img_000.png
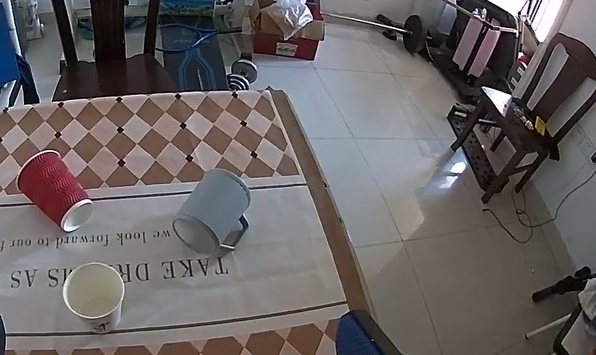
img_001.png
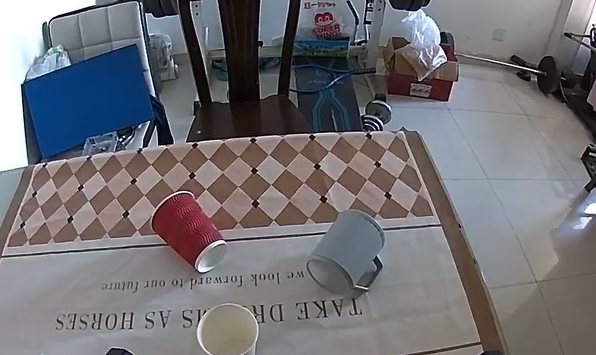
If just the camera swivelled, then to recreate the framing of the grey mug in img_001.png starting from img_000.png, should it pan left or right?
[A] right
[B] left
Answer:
B
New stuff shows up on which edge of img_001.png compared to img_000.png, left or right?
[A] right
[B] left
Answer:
B
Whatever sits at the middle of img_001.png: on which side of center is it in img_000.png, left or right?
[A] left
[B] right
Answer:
A
